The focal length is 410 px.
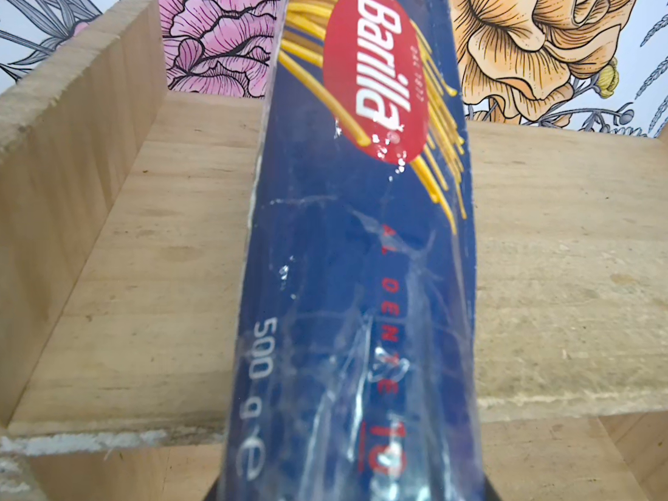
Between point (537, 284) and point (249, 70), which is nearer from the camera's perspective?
point (537, 284)

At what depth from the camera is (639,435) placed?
0.341 meters

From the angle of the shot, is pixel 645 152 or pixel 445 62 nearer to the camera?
pixel 445 62

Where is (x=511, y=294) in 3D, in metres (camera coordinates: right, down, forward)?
(0.073, 0.016, 0.166)

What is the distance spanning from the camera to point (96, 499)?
0.174 m

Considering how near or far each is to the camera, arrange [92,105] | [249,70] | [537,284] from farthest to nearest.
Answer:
[249,70] > [537,284] > [92,105]

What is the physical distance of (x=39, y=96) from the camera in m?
0.121

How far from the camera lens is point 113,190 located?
0.557ft

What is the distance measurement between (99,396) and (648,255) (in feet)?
0.778

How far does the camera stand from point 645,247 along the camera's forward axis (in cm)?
20.4

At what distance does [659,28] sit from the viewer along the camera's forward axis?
1.468 ft

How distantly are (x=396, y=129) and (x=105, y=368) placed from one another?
4.02 inches

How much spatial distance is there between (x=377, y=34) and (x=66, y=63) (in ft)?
0.350

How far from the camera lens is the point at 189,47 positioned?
369 mm

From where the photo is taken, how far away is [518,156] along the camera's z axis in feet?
0.853

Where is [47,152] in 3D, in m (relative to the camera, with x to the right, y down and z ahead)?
(-0.081, -0.027, 0.119)

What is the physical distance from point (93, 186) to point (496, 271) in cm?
16.2

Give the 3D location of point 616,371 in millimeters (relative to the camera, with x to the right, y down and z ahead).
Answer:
(100, 40, 144)

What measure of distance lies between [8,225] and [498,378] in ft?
0.475

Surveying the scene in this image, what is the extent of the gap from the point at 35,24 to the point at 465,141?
15.39 inches

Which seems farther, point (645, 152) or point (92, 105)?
point (645, 152)

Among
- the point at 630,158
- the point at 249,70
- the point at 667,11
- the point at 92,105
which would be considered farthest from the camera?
the point at 667,11

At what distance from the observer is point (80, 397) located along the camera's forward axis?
4.53 inches
